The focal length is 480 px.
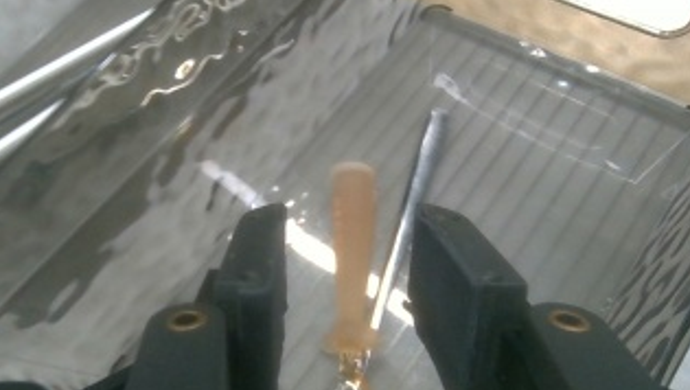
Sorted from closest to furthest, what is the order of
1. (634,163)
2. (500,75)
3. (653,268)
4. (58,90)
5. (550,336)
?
(550,336), (653,268), (634,163), (500,75), (58,90)

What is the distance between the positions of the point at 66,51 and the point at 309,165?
18.0cm

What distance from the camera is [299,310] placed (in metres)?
0.201

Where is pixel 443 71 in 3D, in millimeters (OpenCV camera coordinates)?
(50, -63, 251)

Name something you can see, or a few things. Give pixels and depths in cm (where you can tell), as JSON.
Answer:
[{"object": "pink-handled spoon", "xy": [347, 310], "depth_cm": 19.2}, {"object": "thin metal utensil", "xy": [417, 193]}]

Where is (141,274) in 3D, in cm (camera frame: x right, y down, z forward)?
(-8.0, 3.1, 18.0)

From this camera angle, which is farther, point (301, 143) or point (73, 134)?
point (301, 143)

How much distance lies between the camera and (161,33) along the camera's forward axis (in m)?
0.187

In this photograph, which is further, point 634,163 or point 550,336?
point 634,163

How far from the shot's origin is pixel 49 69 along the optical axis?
0.886 feet

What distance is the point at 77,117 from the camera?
6.74 inches

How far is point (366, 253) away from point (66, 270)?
11.3 centimetres

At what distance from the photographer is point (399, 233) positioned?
21.2cm

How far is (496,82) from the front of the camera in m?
0.246

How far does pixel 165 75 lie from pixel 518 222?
163 millimetres

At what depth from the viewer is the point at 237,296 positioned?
0.072 m

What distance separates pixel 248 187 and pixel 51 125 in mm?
82

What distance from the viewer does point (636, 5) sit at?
210 mm
